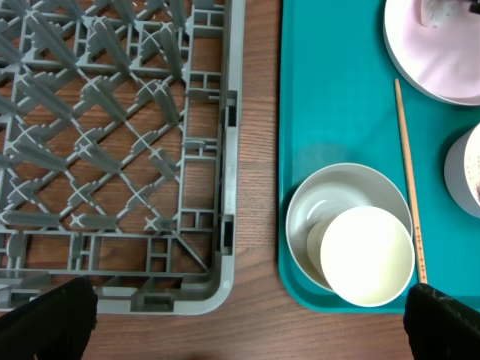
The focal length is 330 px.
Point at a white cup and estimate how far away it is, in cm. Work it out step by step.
Pixel: (361, 251)
Edges: (336, 216), (398, 295)
Apparent size = sqrt((398 - 336)**2 + (295 - 216)**2) = 100 px
True size ~ 7.8 cm
Distance from the camera = focal length * true size / apparent size = 330 * 7.8 / 100 = 25.7 cm
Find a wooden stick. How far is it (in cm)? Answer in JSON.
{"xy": [421, 263], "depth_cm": 34.3}
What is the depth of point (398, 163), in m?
0.359
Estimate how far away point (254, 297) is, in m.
0.326
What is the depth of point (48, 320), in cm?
7.3
